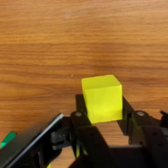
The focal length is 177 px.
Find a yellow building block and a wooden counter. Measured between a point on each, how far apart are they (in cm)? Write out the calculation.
Yellow building block: pixel (103, 98), depth ≈ 14.2 cm
Wooden counter: pixel (14, 35), depth ≈ 23.4 cm
Gap across the image ≈ 12.7 cm
Depth gap = 23.4 − 14.2 = 9.2 cm
Distance = √(gap across the image² + depth gap²) = √(12.7² + 9.2²) = 15.7 cm
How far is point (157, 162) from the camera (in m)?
0.075
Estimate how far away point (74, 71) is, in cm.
23.6
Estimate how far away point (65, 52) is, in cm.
23.1
